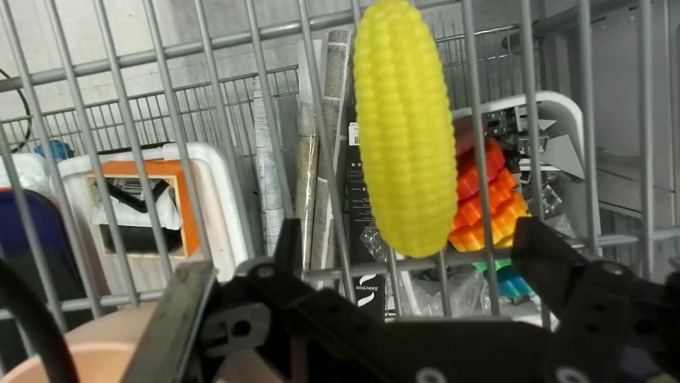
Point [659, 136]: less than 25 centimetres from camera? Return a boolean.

False

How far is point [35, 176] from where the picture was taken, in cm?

59.8 centimetres.

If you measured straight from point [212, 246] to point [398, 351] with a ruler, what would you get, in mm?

594 millimetres.

